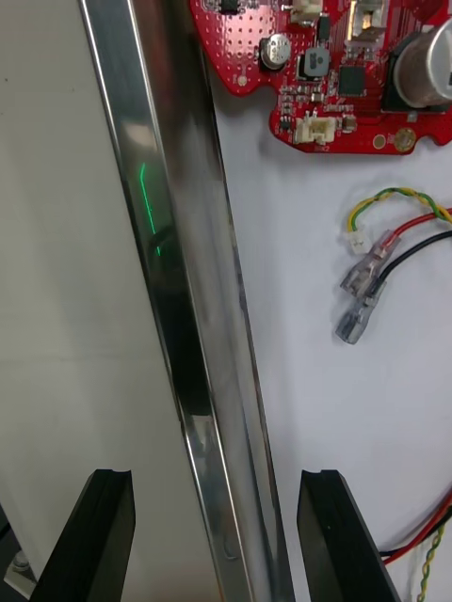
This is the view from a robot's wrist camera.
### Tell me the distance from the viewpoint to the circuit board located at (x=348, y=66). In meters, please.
~0.090 meters

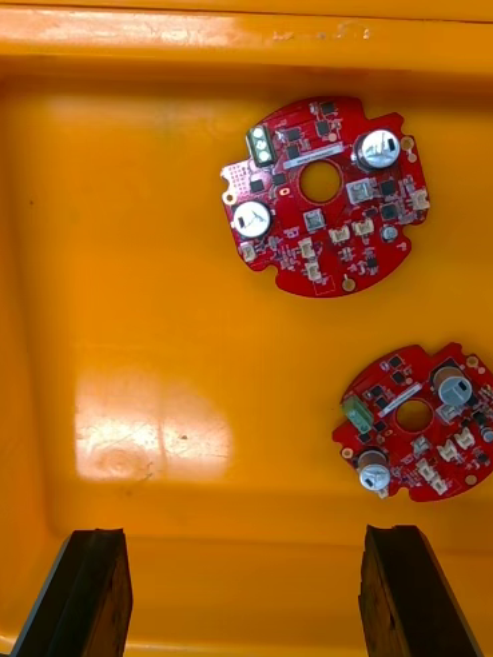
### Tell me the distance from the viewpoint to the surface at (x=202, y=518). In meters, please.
~0.328 meters

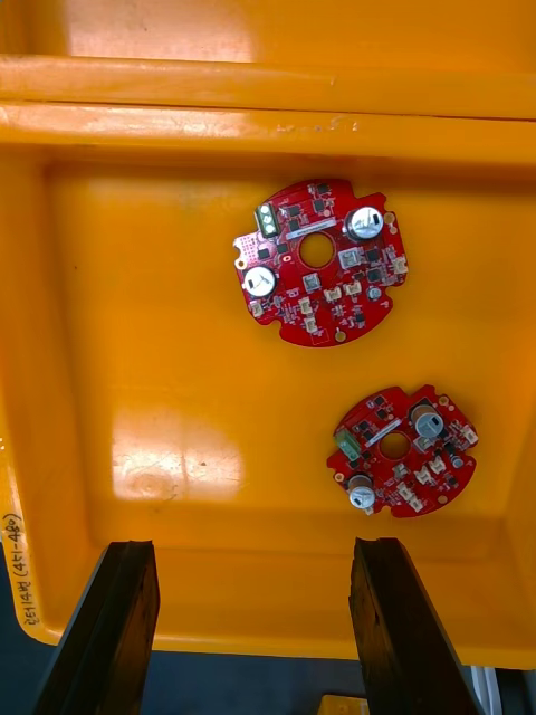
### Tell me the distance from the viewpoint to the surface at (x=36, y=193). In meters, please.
~0.232 meters

